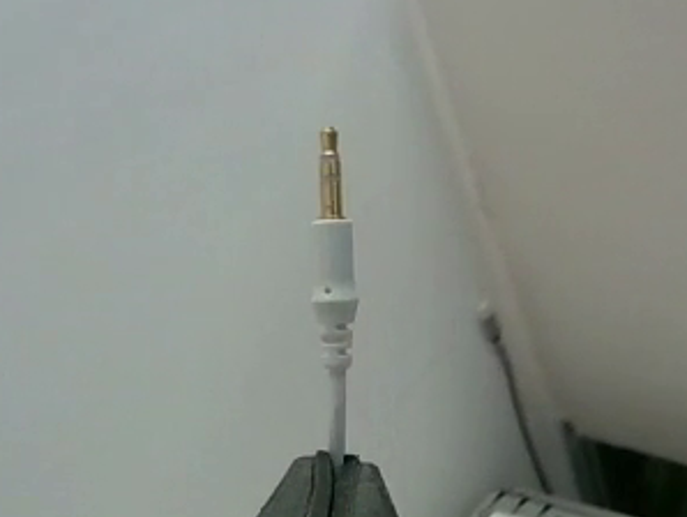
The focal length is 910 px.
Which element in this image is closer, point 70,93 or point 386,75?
point 70,93

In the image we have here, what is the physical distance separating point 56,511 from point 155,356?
0.136 meters

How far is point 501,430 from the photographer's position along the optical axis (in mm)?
1034

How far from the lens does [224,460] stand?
0.750 metres

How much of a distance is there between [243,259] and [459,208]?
0.290 meters

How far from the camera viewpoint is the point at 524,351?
1.039 metres

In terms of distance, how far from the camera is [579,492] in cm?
114.0

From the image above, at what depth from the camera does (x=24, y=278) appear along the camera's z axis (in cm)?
62.5

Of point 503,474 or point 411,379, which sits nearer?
point 411,379

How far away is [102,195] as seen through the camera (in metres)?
0.664

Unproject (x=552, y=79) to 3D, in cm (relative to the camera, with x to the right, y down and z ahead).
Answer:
(18.3, -15.5, 81.0)

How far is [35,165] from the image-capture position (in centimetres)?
62.9

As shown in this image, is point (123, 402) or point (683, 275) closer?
point (123, 402)

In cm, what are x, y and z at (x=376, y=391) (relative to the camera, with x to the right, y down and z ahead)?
(3.3, 13.1, 87.8)

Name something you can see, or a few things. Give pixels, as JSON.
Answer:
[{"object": "white cable", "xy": [330, 409]}]

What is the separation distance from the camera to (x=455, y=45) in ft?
2.820

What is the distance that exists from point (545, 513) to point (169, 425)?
431 millimetres

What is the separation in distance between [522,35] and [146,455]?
47.5 centimetres
